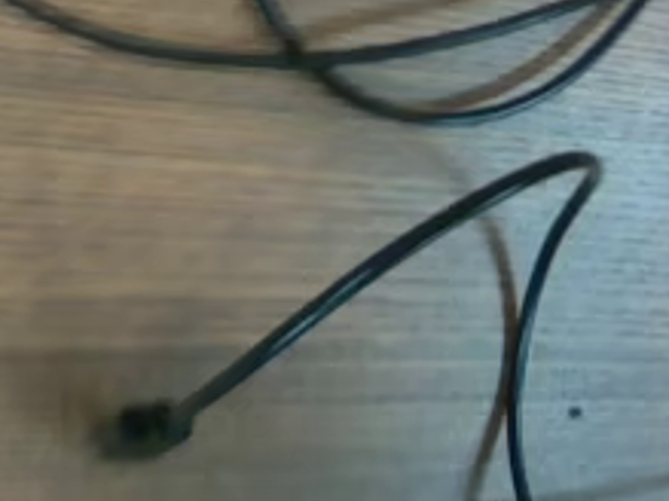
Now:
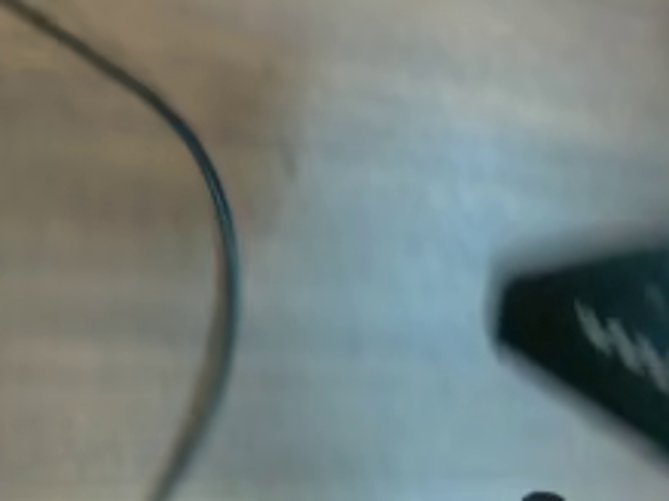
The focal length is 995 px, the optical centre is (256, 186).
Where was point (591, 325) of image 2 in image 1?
moved
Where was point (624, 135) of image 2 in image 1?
out of view
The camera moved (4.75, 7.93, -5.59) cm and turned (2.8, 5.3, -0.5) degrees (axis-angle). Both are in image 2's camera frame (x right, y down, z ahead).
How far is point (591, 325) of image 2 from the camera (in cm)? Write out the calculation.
In image 1: it moved, so can't triangulate
Depth ≈ 15.7 cm
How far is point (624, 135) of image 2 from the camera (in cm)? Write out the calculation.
In image 1: out of view, so can't triangulate
Depth ≈ 37.2 cm
